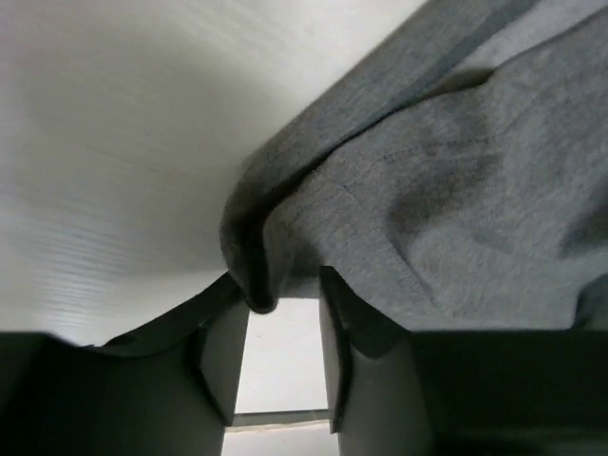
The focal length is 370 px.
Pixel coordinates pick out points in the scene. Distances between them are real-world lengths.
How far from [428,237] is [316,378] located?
18.6 cm

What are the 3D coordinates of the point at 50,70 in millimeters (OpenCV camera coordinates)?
(-54, -35, 81)

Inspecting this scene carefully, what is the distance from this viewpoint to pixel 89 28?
0.077m

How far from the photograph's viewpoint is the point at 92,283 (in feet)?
0.455

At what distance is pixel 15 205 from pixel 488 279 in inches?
7.68

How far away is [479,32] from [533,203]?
74 mm

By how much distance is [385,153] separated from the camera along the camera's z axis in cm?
12.6

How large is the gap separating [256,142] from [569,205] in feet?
0.420

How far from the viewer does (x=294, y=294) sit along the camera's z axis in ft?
0.540

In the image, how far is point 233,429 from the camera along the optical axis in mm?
338

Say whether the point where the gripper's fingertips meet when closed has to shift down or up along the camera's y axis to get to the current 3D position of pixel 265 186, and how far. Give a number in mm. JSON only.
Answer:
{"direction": "up", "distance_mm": 31}

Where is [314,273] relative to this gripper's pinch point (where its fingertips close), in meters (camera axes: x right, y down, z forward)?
(0.013, 0.001, 0.009)

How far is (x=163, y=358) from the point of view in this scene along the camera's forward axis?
61mm

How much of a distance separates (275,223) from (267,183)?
1.8 cm

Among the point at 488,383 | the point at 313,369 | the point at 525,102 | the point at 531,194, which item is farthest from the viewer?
the point at 313,369

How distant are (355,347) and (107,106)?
0.080m

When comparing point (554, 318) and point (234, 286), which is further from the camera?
point (554, 318)

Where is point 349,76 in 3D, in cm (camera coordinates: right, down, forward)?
(1.4, -4.1, 9.9)

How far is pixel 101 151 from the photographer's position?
98 millimetres

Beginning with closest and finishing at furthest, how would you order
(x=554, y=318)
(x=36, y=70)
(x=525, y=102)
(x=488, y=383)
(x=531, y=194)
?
(x=488, y=383)
(x=36, y=70)
(x=525, y=102)
(x=531, y=194)
(x=554, y=318)

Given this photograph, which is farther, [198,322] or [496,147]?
[496,147]

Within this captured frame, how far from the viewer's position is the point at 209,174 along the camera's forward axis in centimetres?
11.3

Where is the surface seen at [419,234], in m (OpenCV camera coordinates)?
(0.049, 0.001, 0.148)

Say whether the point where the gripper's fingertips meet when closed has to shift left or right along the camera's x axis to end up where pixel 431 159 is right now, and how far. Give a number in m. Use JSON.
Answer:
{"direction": "right", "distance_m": 0.053}

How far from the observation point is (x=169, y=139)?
0.101m

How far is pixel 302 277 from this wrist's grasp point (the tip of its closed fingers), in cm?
1.2
